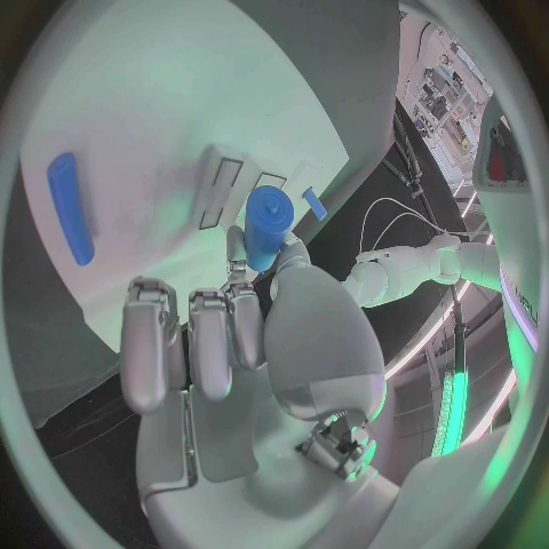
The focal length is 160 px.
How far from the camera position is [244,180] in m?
0.11

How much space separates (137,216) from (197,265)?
4.24 inches

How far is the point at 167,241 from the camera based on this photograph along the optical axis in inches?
4.59

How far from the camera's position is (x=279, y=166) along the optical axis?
0.14m

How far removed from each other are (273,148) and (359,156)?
0.28m

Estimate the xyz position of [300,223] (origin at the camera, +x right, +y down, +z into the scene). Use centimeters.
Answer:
(7.6, -9.9, 37.0)

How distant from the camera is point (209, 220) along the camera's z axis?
12.0 centimetres

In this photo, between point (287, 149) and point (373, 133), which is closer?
point (287, 149)

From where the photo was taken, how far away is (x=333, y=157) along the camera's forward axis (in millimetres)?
202

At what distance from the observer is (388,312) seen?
827 millimetres

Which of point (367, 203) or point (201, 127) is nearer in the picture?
point (201, 127)

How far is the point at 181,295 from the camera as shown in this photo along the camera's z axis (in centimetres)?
20.9

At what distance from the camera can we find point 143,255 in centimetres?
10.4

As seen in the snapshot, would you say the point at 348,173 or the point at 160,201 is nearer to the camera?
the point at 160,201

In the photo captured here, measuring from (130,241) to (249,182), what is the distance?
9.8cm

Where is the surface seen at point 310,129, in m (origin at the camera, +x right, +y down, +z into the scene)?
(0.041, -0.116, 0.127)

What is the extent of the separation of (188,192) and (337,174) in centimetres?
29.5

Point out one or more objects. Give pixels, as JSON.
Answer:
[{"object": "short blue cylinder", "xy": [264, 225]}, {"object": "board", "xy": [149, 104]}]
